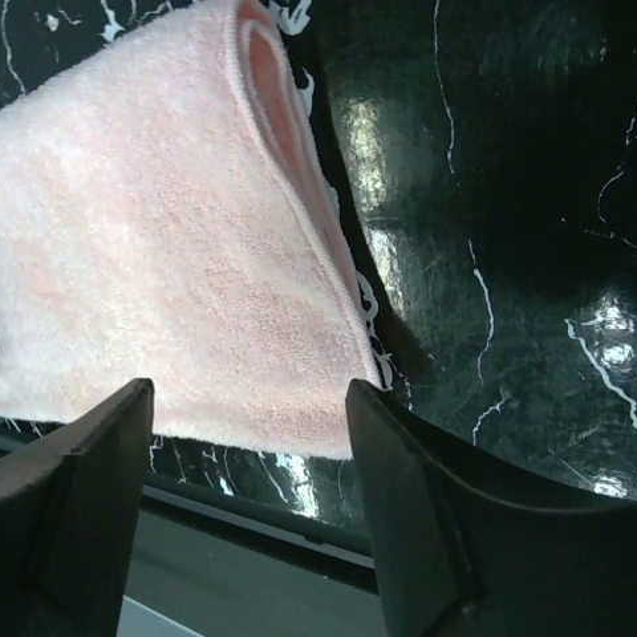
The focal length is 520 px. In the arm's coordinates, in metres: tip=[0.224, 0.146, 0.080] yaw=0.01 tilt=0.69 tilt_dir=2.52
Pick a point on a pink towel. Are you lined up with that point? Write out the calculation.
Pink towel: pixel (136, 224)
Going straight down, the gripper lands at: (337, 316)
Offset right in the image ≈ -0.093 m
Offset up in the image ≈ 0.021 m
Image right, in the arm's axes = (cos(yaw), sin(yaw)) = (cos(0.01), sin(0.01)) = (1.000, 0.010)
Image up, in the arm's axes = (-sin(yaw), cos(yaw)) = (-0.010, 1.000)
Move = offset right * image right + offset up * image up = -0.093 * (1.000, 0.010) + 0.021 * (-0.010, 1.000) = (-0.093, 0.020) m
Goal = tip + move = (0.224, 0.146) + (-0.093, 0.020) = (0.131, 0.166) m
Length of the move = sqrt((-0.093)^2 + 0.020^2) = 0.095 m
Lined up (within 0.02 m)? 0.095 >= 0.02, so no
